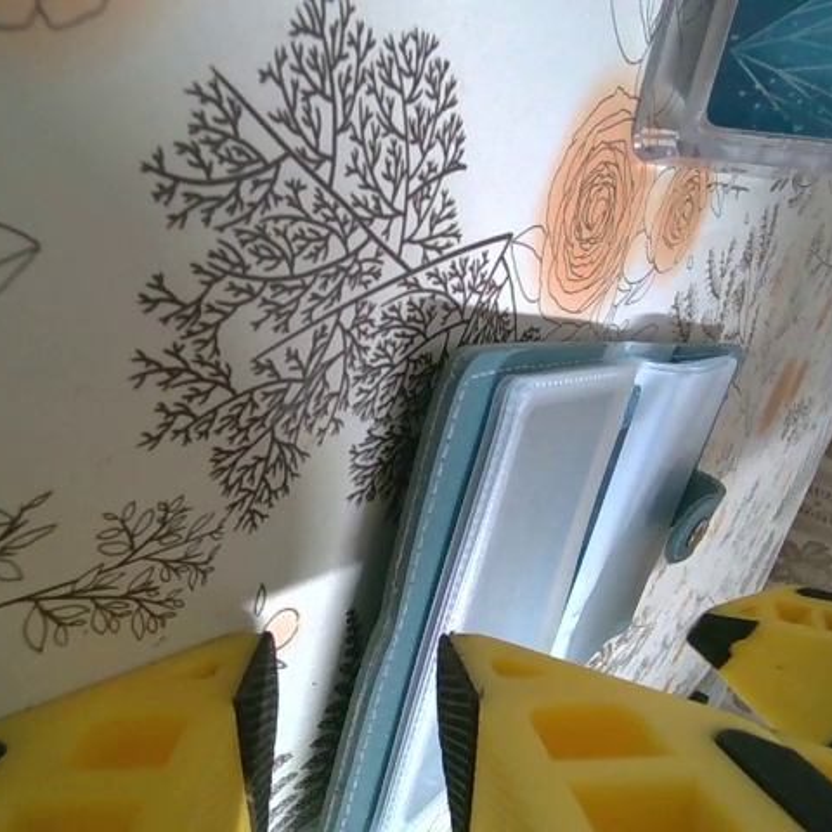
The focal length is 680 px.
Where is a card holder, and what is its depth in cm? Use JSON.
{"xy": [461, 524], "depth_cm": 10.3}
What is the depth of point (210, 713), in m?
0.069
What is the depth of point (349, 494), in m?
0.097
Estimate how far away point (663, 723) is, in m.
0.065
